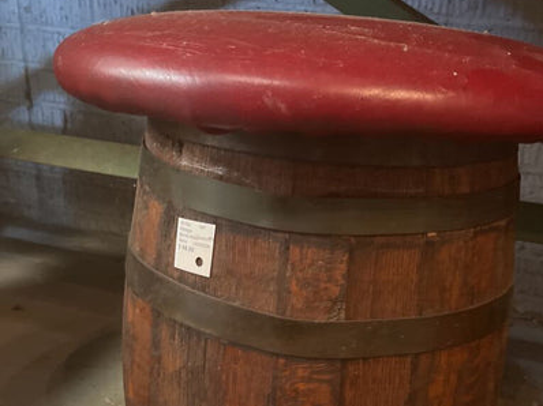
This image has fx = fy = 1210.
Q1. Estimate the real-world distance between the wooden barrel @ [313, 380] and the white paper price tag @ [194, 247]. Tell me briefly.
A1. About 15.5 cm.

Q2. Estimate the real-world distance between point [246, 113] and the rusty metal band @ [307, 330]. Tell me briefly.
A2. About 20.0 cm.

Q3. Estimate the real-world distance between point [304, 226] and point [385, 394]. Tell me briefly.
A3. About 16.9 cm.

Q4. Determine whether the white paper price tag @ [194, 247] is positioned at a distance of less than 200 cm from the camera. True or false?
A4. True.

Q5. Let me know how far beyond point [319, 104] point [385, 394] sits along the viewing direction. Tell me briefly.
A5. Roughly 14.1 cm farther from the camera.

Q6. From the camera, how far is the wooden barrel @ [313, 380]? Tell me briefly.
A6. 105.2 cm or so.

Q7. Depth estimate for the rusty metal band @ [307, 330], please. Answer in a sentence.
A7. I'd say 103.5 cm.

